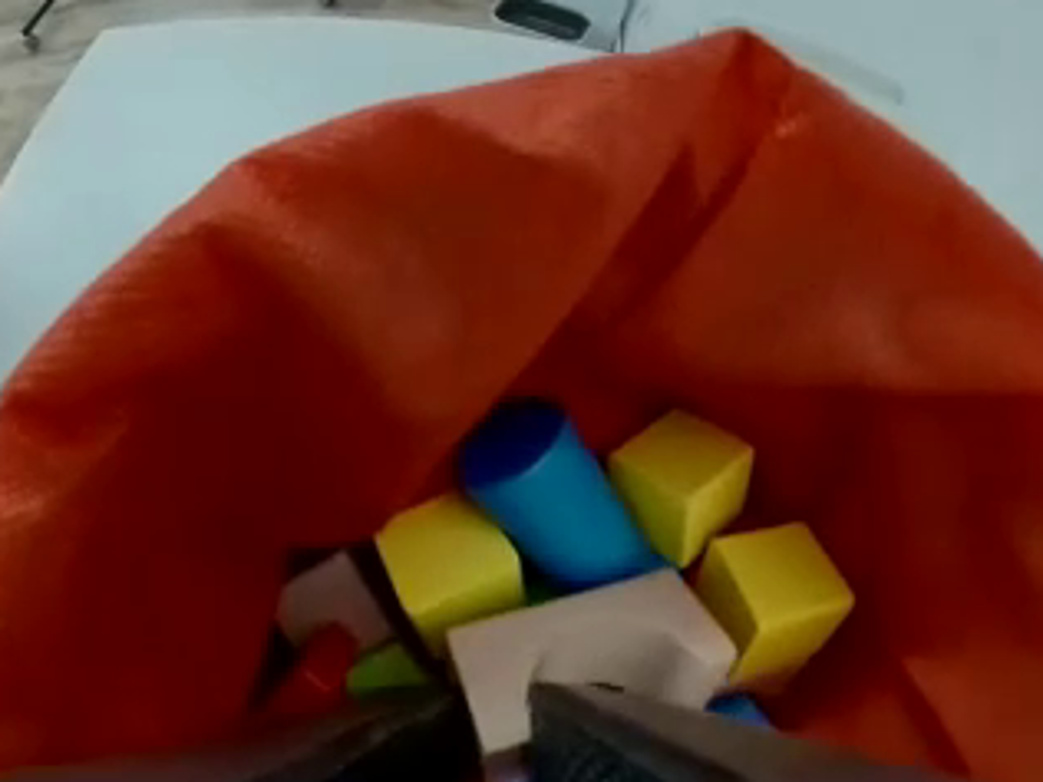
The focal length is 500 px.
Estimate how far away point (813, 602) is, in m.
0.113
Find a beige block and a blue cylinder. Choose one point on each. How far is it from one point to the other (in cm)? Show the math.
Beige block: pixel (595, 635), depth: about 12.0 cm
Blue cylinder: pixel (556, 486), depth: about 11.4 cm
Difference across the image: about 4.0 cm
Depth difference = 12.0 - 11.4 = 0.6 cm
Total distance = sqrt(difference across the image^2 + depth difference^2) = sqrt(4.0^2 + 0.6^2) = 4.0 cm
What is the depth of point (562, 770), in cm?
9.0
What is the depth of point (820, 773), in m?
0.054
